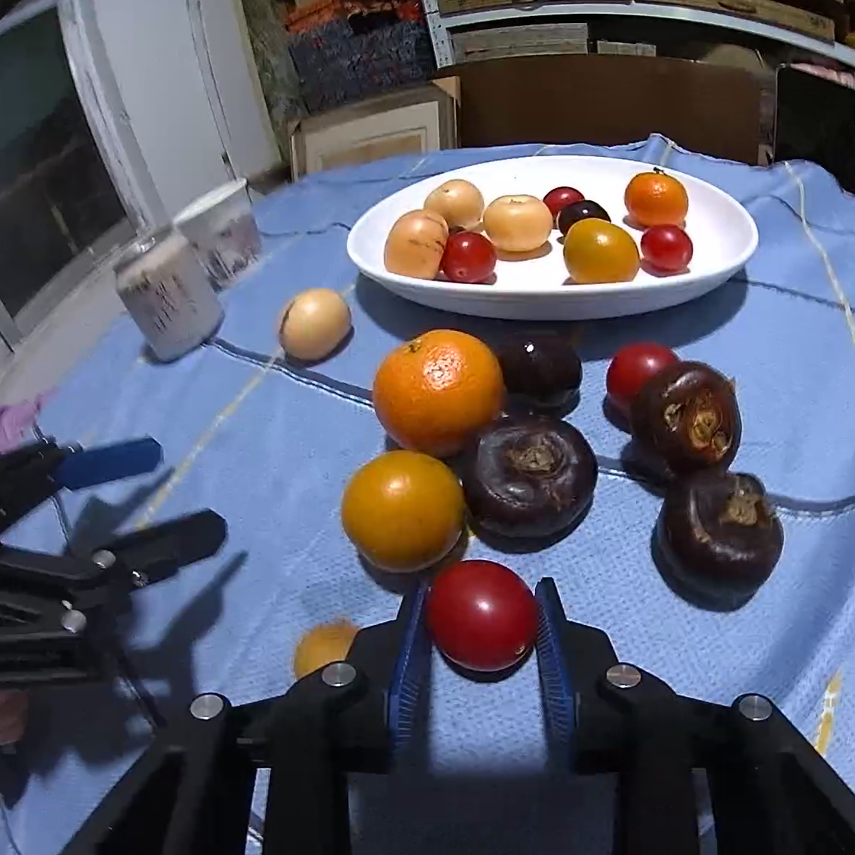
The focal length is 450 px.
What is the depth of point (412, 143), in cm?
102.6
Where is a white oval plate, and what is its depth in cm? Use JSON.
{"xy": [733, 266], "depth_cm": 16.6}
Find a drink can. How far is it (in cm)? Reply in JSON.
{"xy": [168, 298], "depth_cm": 22.9}
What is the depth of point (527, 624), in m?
0.11
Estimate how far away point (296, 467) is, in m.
0.18
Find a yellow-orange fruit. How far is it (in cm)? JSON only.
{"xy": [402, 509], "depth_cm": 11.7}
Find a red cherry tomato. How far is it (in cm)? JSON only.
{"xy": [482, 614], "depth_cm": 10.6}
